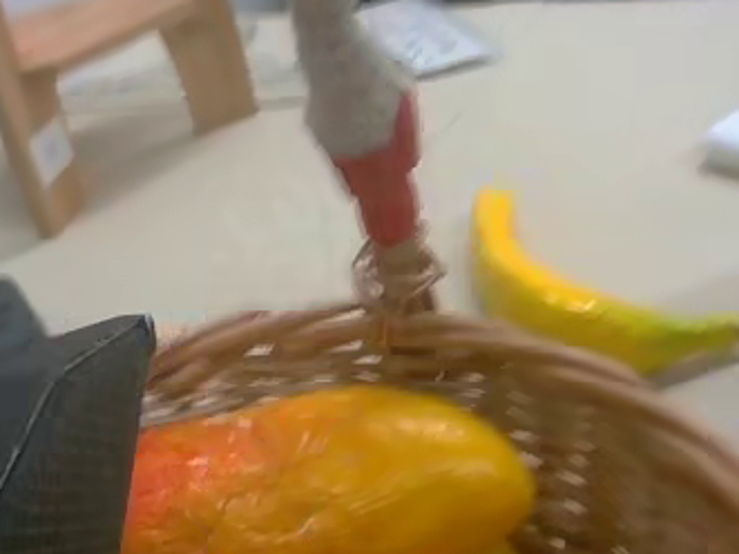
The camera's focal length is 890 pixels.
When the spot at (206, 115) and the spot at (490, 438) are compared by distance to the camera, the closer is the spot at (490, 438).
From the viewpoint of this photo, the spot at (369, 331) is 22.5 centimeters away.
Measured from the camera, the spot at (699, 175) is 47.4 centimeters away.
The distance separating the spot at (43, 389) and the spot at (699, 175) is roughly 45.4 centimeters.
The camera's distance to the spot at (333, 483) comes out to 19.4 centimeters.
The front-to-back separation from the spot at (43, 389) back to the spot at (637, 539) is 12.5 centimeters.
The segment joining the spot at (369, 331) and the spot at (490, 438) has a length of 4.2 centimeters.
